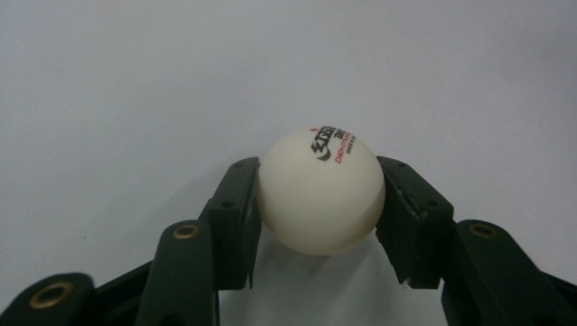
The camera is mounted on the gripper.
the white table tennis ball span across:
0.03 metres.
